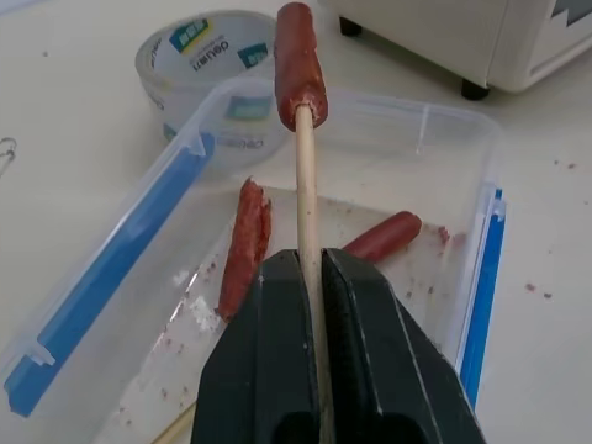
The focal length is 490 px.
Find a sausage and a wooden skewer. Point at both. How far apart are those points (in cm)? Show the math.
Sausage: at (297, 70), depth ~ 13.4 cm
Wooden skewer: at (180, 426), depth ~ 19.9 cm
Offset across the image ~ 13.1 cm
Depth offset = 19.9 - 13.4 = 6.5 cm
Total distance = sqrt(offset across the image**2 + depth offset**2) = sqrt(13.1**2 + 6.5**2) = 14.6 cm
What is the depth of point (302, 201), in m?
0.11
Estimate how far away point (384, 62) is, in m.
0.35
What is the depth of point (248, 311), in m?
0.08
